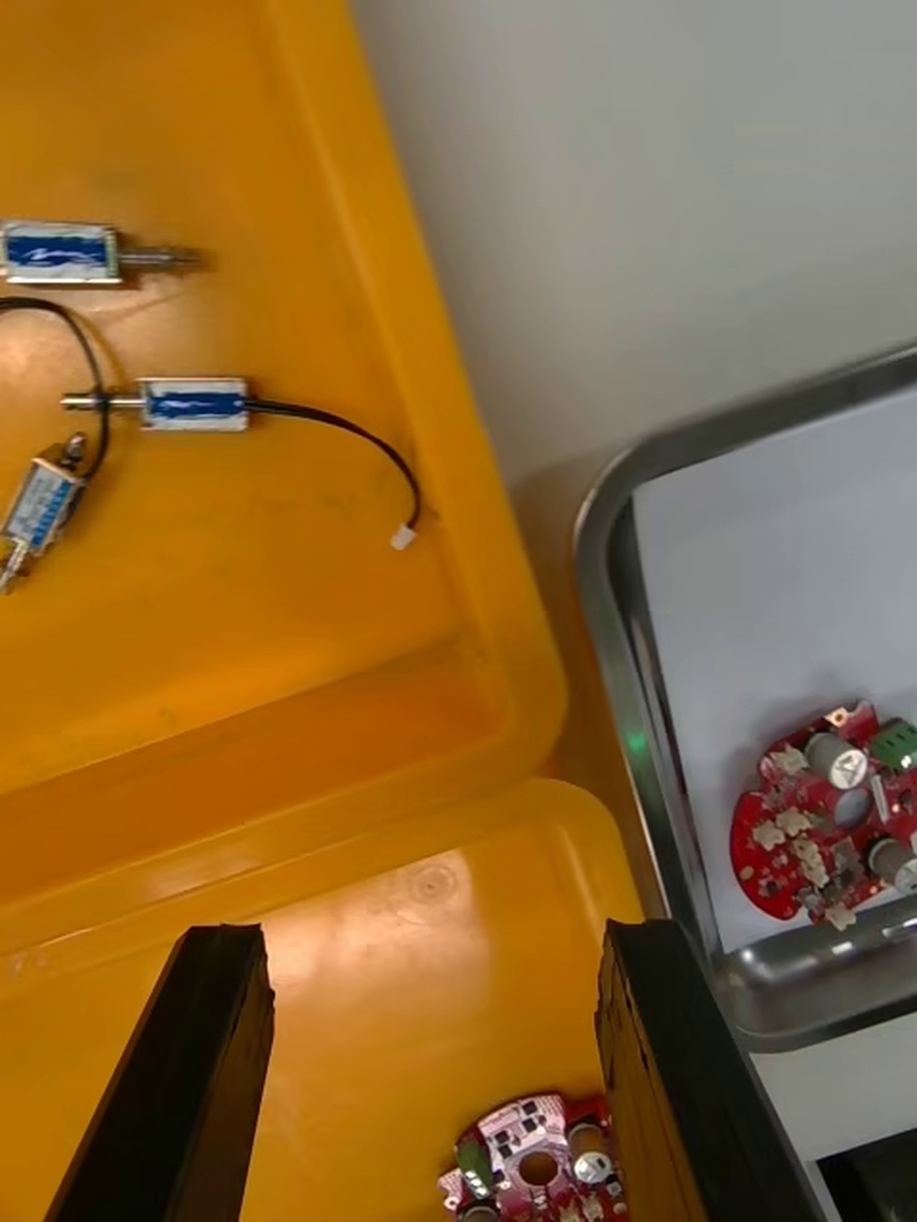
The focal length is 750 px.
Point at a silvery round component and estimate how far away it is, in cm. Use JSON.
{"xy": [835, 760], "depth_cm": 26.5}
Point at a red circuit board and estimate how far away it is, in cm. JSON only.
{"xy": [797, 837], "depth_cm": 28.6}
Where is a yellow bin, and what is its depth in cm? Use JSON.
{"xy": [218, 676], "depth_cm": 26.0}
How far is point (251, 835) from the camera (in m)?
0.21
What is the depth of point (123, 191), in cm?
21.3
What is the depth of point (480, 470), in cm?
18.1
